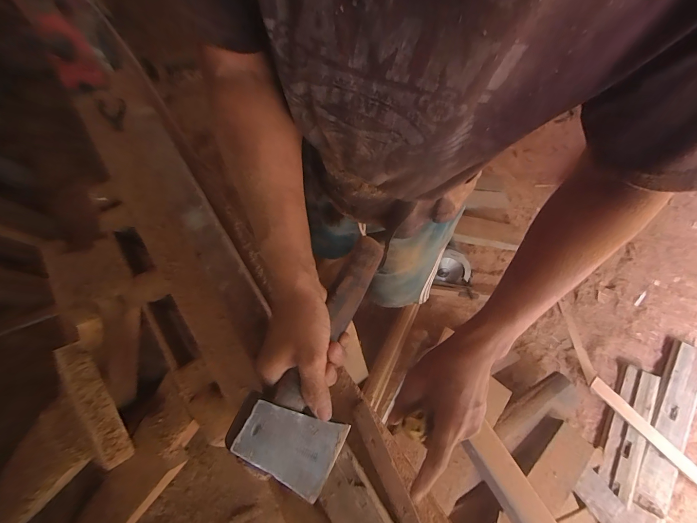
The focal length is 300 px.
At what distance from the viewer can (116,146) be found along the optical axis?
1.992ft

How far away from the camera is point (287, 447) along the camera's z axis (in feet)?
0.926

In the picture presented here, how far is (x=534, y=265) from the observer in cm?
32.9

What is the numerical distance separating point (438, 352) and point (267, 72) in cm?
34.6

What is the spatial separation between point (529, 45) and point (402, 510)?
45.7 cm

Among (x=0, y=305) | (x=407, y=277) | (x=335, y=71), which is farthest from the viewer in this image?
(x=0, y=305)

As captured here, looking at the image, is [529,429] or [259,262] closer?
[259,262]

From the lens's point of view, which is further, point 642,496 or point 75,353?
point 642,496

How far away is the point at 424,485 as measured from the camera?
30.1cm

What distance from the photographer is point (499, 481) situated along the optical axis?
0.814 metres

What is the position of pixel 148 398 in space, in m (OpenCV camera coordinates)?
(-0.598, 0.410, 0.894)

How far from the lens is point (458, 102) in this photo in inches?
8.54

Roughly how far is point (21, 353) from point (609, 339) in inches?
82.41

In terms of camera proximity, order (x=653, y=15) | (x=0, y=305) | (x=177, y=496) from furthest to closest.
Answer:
1. (x=0, y=305)
2. (x=177, y=496)
3. (x=653, y=15)

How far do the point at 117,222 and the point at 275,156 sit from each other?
0.444 meters

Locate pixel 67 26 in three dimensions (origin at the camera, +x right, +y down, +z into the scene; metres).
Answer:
(-0.558, -0.467, 0.593)

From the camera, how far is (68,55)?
59.4 cm

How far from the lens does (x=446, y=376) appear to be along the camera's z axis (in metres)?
0.321

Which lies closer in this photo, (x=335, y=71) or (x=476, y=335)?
(x=335, y=71)

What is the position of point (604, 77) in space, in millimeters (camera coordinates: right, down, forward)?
(167, -120, 195)

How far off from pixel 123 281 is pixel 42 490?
1.213 ft

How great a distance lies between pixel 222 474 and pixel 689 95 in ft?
3.760

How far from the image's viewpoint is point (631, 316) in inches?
48.36
